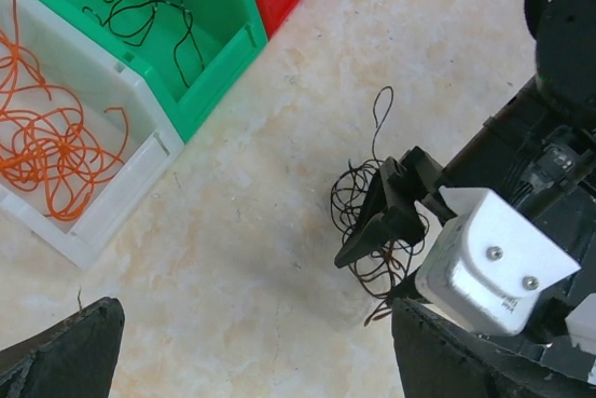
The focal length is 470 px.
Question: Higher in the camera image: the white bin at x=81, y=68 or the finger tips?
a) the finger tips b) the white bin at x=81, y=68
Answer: b

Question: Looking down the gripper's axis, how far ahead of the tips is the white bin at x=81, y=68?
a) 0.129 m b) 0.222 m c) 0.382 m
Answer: b

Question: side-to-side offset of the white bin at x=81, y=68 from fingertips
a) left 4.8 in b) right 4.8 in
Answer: a

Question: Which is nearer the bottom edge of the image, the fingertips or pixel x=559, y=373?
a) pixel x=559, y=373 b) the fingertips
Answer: a

